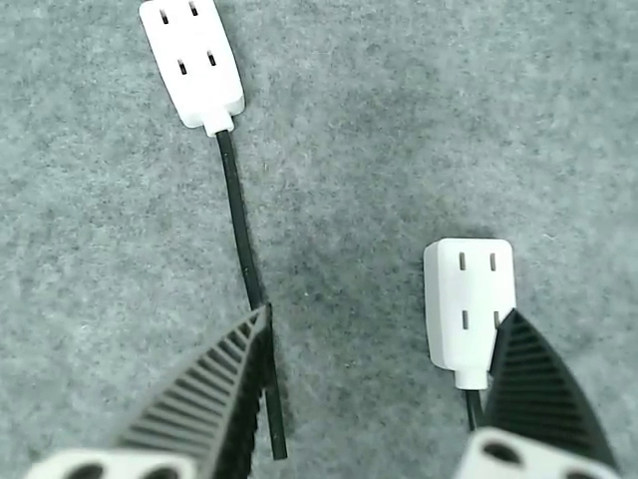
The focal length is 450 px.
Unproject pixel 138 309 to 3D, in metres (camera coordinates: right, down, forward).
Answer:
(-0.067, 0.029, 0.176)

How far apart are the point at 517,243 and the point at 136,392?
16.3cm

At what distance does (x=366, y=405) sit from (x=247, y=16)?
0.166 m

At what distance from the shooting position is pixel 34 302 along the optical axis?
0.567 feet

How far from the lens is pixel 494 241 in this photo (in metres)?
0.168

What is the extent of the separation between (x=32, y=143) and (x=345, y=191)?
125 millimetres

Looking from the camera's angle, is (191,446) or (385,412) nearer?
(191,446)

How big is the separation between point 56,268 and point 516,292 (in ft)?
0.599

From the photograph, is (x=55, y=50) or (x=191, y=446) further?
(x=55, y=50)

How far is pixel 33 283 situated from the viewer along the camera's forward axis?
6.81 inches

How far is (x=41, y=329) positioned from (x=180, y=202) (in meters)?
0.071

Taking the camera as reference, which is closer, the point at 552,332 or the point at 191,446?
the point at 191,446

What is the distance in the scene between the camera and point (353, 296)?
0.183 meters

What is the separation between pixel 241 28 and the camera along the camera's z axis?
18.7 centimetres

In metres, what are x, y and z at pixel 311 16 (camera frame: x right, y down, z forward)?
(0.001, -0.093, 0.194)

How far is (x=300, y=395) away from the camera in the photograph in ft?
0.585

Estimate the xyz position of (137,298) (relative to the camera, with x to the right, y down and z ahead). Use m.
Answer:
(-0.067, 0.024, 0.175)

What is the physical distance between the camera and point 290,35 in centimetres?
18.5

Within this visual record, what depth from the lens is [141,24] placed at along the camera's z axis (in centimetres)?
18.2

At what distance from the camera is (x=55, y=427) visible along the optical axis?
0.171 metres

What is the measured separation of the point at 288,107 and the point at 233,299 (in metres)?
0.082
